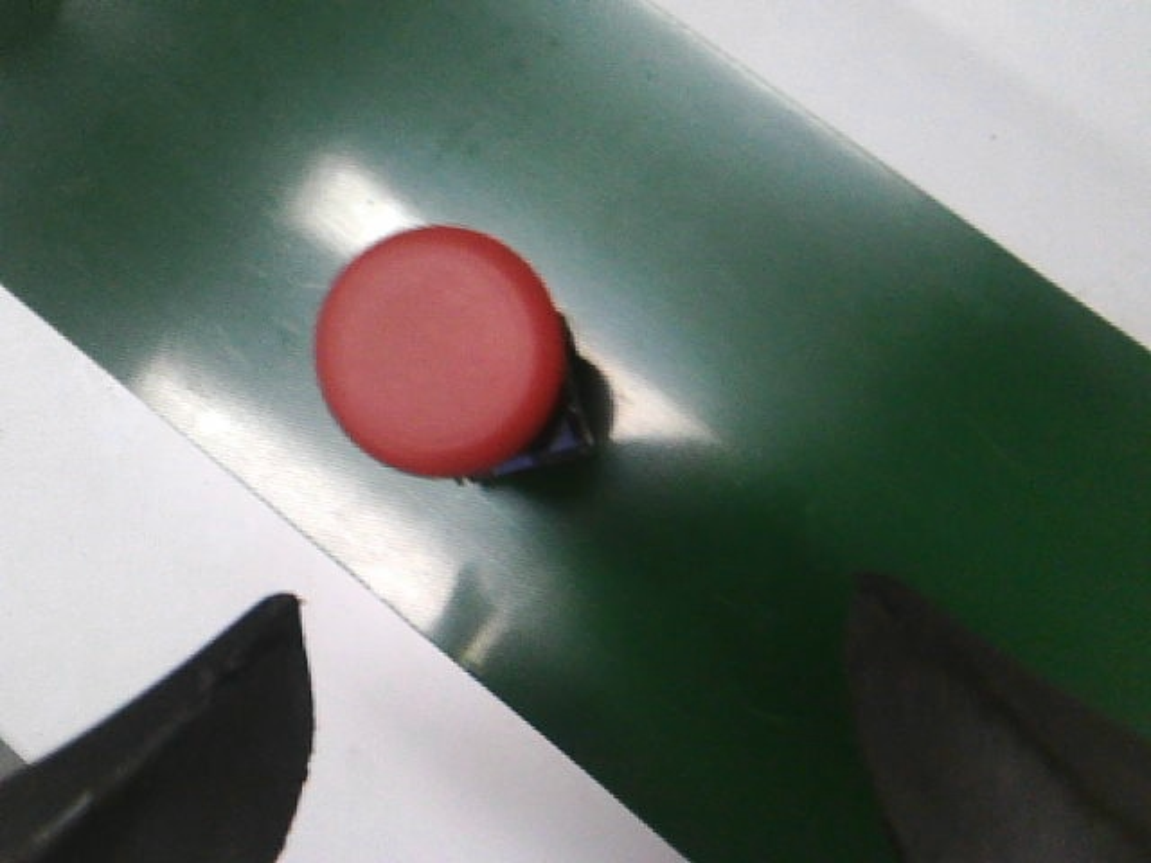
Q1. 0.049 metres wide hole, the red button at (441, 351) pass or not
(Y/N)
A1. Y

Q2. Can you tell how far the red button at (441, 351) is from the camera?
A2. approx. 0.119 metres

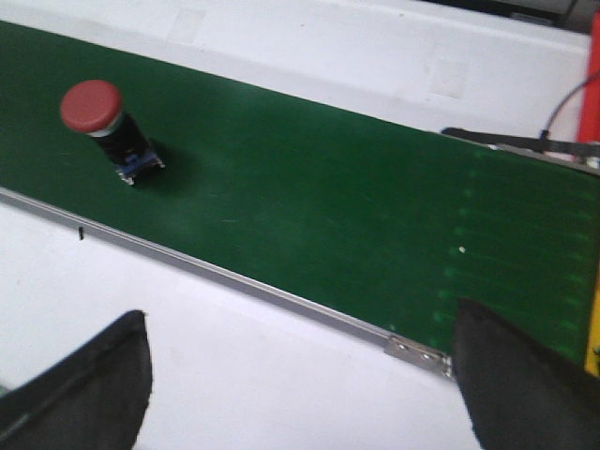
Q3. Can you tell how far the red button at (90, 105) is from the camera?
A3. approx. 0.268 metres

